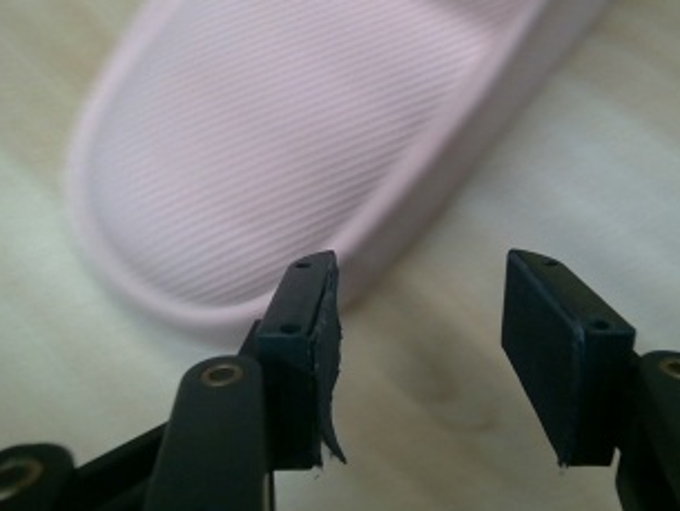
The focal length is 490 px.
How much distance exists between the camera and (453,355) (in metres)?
0.13

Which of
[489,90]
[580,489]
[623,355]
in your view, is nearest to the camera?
[623,355]

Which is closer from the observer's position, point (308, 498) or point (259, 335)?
point (259, 335)

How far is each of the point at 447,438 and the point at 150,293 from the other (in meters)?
0.09

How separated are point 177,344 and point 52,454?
78 mm

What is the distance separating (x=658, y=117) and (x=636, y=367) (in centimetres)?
10.6

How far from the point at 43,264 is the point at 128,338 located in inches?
1.33

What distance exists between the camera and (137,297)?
14.2cm

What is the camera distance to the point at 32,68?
0.16 metres

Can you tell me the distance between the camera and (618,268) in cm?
13.1

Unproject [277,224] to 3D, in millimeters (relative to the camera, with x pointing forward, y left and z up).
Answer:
(142, 18, 9)

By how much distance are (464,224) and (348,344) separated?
1.87 inches

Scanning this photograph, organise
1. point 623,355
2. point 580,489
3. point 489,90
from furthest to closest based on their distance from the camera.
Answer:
1. point 489,90
2. point 580,489
3. point 623,355

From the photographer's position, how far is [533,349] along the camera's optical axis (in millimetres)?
84

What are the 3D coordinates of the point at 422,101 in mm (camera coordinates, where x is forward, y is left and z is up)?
(145, -25, 47)

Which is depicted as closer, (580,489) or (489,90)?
(580,489)

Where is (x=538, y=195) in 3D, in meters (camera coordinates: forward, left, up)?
(0.137, -0.058, 0.018)

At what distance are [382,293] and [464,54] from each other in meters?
0.08

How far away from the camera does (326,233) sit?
0.14 meters

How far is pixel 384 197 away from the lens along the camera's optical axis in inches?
5.54

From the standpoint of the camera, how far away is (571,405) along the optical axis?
0.07 meters

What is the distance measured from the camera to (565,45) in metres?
0.14

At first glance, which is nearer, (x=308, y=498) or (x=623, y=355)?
(x=623, y=355)
